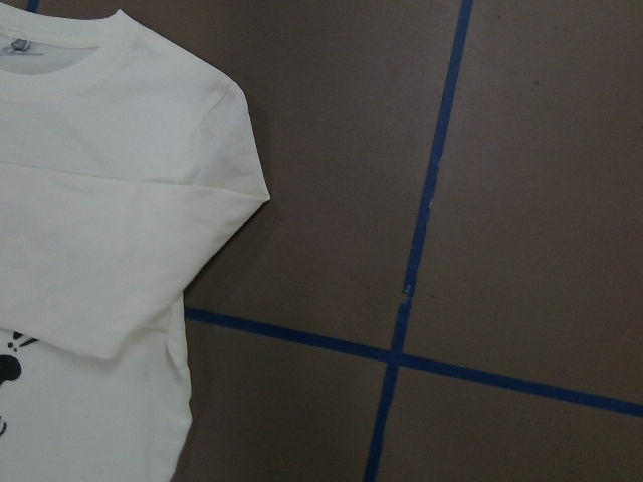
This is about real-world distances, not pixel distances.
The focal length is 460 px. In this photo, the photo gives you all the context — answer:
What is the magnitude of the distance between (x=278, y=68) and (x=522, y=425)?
0.37 meters

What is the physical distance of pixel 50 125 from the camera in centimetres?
41.9

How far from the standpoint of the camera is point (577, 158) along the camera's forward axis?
1.336 ft

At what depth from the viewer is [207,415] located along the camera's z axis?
0.38 metres

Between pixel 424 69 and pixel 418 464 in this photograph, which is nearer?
pixel 418 464

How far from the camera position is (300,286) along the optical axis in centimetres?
39.4

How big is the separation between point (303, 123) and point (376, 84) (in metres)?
0.07

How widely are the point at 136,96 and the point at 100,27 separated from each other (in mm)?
78

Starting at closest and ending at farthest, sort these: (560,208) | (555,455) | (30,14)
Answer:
(555,455), (560,208), (30,14)

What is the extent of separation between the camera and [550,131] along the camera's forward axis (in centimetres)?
41.2

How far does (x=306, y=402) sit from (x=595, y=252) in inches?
10.76

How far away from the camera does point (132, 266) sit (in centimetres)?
39.8

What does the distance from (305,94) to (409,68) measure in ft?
0.32

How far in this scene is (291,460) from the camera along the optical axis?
0.37 m

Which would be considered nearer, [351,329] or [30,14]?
[351,329]

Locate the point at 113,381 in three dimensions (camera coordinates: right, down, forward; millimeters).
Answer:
(-173, 117, 382)

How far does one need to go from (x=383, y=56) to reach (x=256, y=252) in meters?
0.21

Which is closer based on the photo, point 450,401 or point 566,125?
point 450,401

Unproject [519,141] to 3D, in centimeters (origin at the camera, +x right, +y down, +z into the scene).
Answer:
(17.4, -8.7, 41.1)

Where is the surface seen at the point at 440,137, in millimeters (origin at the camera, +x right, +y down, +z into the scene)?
(105, -91, 413)

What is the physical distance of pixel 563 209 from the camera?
0.40m

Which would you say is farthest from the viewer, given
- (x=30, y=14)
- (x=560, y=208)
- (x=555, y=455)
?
(x=30, y=14)

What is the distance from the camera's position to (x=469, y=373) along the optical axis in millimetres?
380
